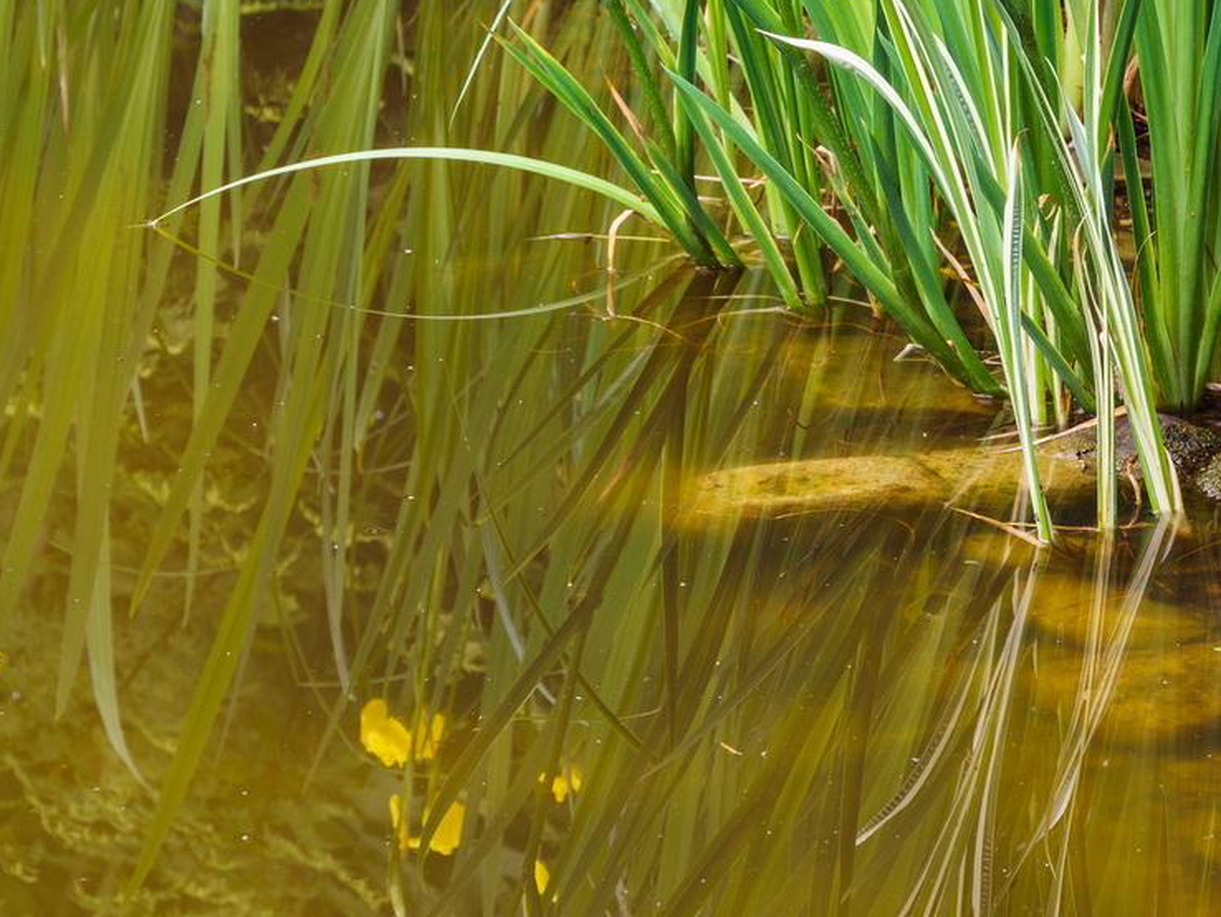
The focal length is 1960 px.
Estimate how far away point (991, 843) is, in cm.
101.0
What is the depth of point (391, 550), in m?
1.210
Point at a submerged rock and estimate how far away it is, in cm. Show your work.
Location: (899, 482)
Opposite edges: (689, 494), (1092, 469)
Size in the image = sqrt((1092 - 689)**2 + (494 - 469)**2) = 404 px
Physical size ~ 27.4 cm
Distance from the camera = focal length * physical size / size in the image = 1960 * 27.4 / 404 = 132.9 cm
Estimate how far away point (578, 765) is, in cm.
104.8
